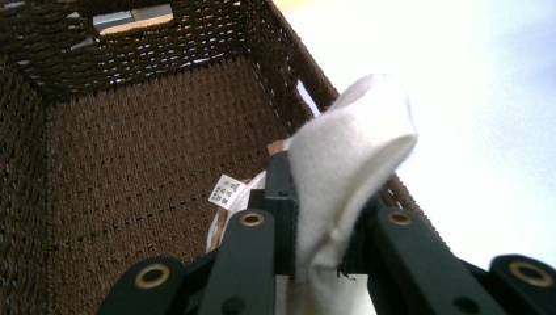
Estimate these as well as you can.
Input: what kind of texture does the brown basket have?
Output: a woven, wicker-like texture
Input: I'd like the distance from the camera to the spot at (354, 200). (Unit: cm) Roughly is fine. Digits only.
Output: 8
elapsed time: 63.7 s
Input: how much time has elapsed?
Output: 63.7 seconds
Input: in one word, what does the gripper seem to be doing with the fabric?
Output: holding
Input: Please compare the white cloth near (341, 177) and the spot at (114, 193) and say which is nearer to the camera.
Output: white cloth near (341, 177)
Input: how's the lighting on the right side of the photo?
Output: it's very bright and washed out over there.
